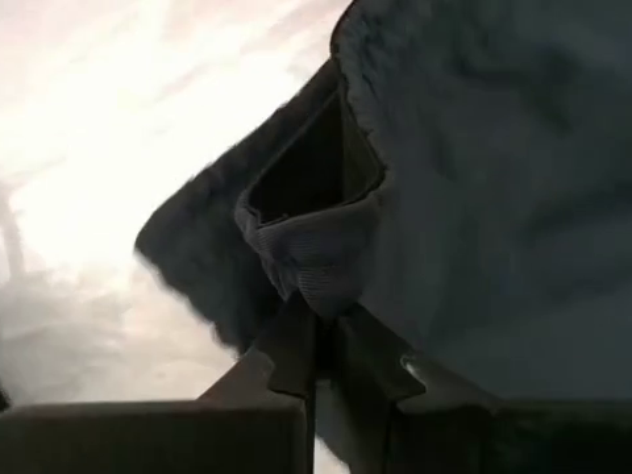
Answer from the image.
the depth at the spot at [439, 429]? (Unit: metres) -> Its depth is about 0.046m.
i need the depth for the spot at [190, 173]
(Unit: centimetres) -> About 20.9cm from the camera.
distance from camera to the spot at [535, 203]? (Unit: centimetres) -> 22.3cm, roughly.
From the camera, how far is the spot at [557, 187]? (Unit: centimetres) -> 22.2cm.
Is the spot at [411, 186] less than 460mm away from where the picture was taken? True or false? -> True
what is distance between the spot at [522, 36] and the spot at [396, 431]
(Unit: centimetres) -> Close to 21.3cm.
